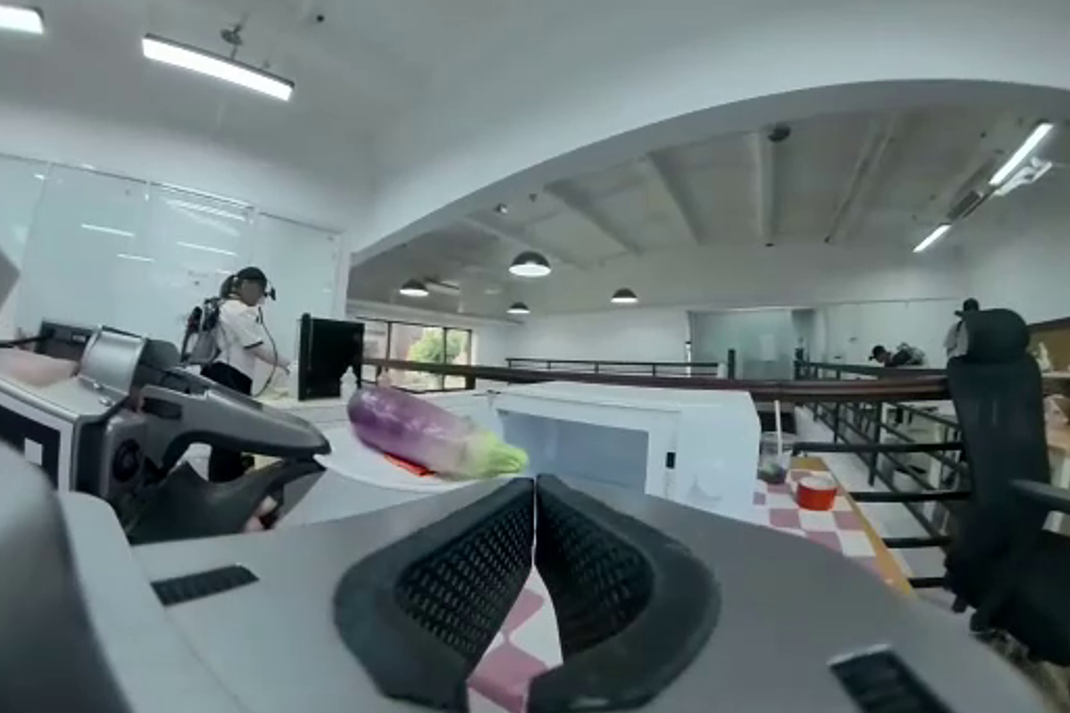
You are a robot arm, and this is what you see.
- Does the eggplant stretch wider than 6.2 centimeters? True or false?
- false
